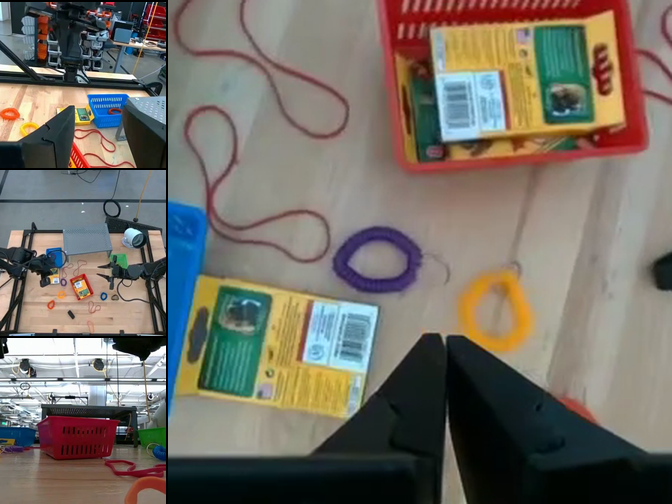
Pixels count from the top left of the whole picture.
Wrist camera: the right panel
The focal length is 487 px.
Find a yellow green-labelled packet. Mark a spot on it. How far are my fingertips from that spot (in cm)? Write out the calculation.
Where the fingertips would meet: at (446, 350), depth ≈ 11.0 cm
Yellow green-labelled packet: at (275, 349), depth ≈ 29.2 cm
Forward = object depth - fingertip depth = 29.2 - 11.0 = 18.2 cm
Right of the fingertips ≈ -8.6 cm
Down from the fingertips ≈ 3.1 cm
Total distance = √(forward² + right² + down²) = √(18.2² + (-8.6)² + 3.1²) = 20.4 cm
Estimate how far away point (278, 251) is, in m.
0.31
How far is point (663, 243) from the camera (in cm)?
34.6
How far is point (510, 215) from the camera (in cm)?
33.1
